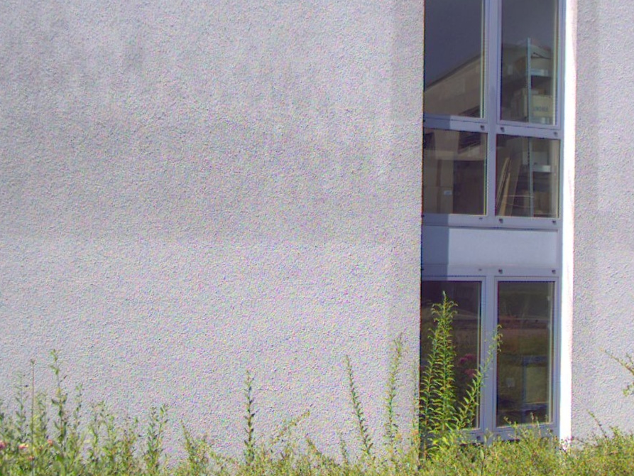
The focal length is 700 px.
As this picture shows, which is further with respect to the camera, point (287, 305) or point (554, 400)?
point (554, 400)

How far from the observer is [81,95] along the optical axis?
5.94m

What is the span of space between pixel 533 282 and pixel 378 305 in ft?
8.14

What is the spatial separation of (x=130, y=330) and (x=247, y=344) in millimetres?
1084

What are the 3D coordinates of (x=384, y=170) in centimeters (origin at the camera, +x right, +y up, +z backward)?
(66, 64, -700)

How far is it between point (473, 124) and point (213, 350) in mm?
3618

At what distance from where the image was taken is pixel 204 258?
629cm

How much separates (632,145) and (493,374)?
9.72 ft

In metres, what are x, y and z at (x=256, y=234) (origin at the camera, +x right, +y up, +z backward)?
(-0.56, 0.03, -6.48)

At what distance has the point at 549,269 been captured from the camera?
797cm

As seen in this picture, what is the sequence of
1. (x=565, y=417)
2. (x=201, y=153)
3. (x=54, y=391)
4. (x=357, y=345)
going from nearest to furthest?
(x=54, y=391), (x=201, y=153), (x=357, y=345), (x=565, y=417)

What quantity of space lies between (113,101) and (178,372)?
7.68 feet

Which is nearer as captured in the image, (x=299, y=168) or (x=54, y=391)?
(x=54, y=391)

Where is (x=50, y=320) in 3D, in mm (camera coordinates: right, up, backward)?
(-2246, -667, -5780)

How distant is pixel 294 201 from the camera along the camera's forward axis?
6642mm

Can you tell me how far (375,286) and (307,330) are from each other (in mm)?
816

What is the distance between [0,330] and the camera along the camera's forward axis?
18.4ft

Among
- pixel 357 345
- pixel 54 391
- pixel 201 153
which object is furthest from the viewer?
pixel 357 345

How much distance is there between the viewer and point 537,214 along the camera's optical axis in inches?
309

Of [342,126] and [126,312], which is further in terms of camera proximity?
[342,126]

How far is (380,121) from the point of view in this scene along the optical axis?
697 cm

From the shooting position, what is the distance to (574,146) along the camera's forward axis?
788cm

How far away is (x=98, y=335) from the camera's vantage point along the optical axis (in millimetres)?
5926
